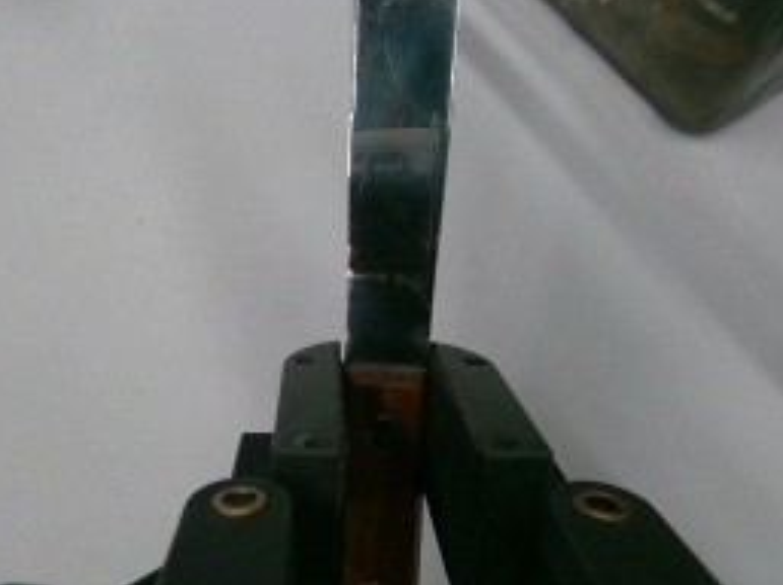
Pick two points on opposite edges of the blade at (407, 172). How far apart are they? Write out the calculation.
Real size ≈ 1.1 cm
Endpoints: (352, 169), (443, 174)
Apparent size = √((443 − 352)² + (174 − 169)²) = 91 px
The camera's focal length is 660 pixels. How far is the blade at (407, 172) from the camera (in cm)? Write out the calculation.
Depth = focal length × real size / apparent size = 660 × 1.1 / 91 = 8.0 cm
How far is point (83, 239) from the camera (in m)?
0.182
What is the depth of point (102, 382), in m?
0.167
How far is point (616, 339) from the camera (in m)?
0.157
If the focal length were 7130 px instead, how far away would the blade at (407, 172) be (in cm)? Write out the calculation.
Depth = focal length × real size / apparent size = 7130 × 1.1 / 91 = 86.2 cm
